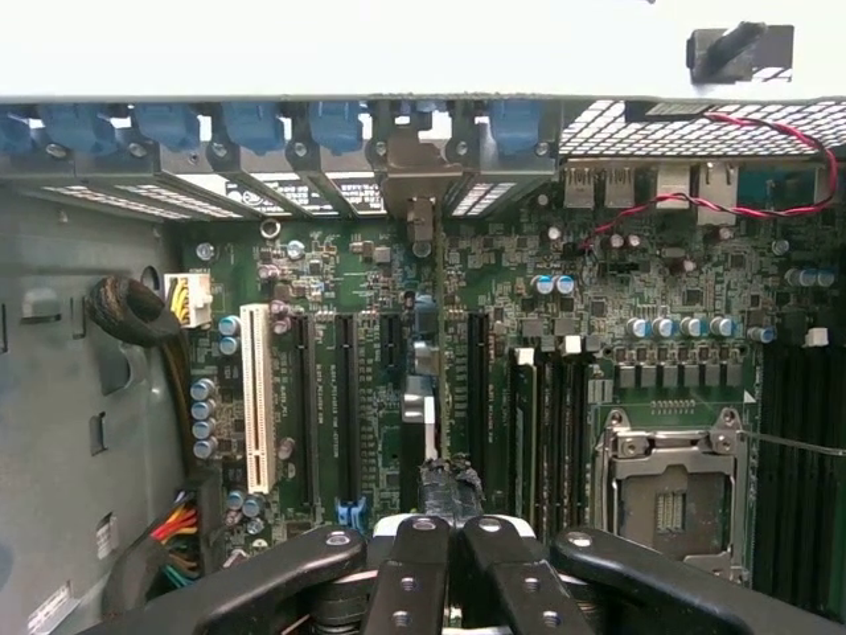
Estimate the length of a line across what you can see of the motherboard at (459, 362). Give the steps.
Real span ≈ 27.4 cm
Edges: (192, 348), (763, 379)
Span in pixels = √((763 - 192)² + (379 - 348)²) = 572 px
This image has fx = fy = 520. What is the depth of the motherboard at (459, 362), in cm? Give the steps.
Distance = focal length · real span / span in pixels = 520 · 27.4 / 572 = 24.9 cm
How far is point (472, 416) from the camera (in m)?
0.247
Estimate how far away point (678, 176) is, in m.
0.214
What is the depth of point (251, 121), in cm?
11.7
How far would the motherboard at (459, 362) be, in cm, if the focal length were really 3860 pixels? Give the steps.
Distance = focal length · real span / span in pixels = 3860 · 27.4 / 572 = 184.9 cm
